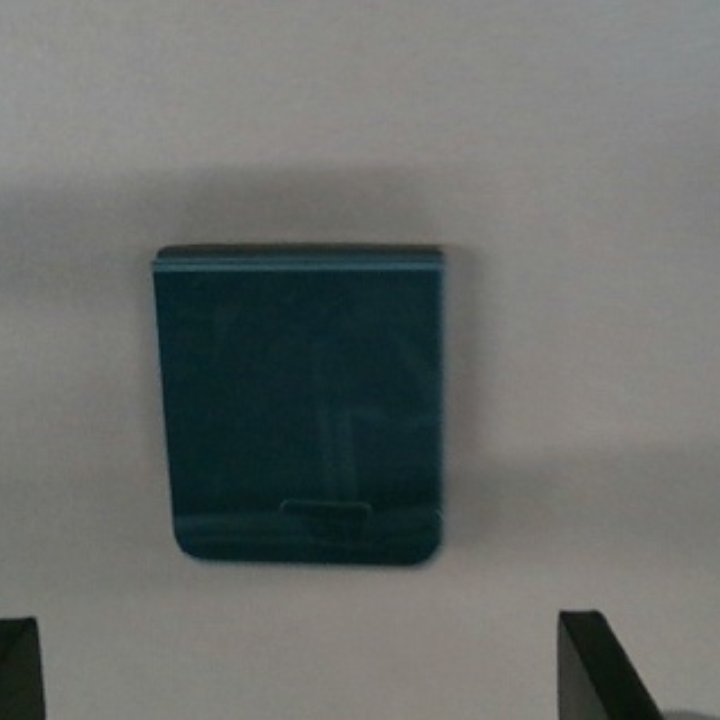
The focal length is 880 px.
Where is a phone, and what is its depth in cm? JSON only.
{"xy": [304, 401], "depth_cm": 20.9}
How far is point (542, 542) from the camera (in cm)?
23.3
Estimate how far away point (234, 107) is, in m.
0.211
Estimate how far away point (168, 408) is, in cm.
21.1
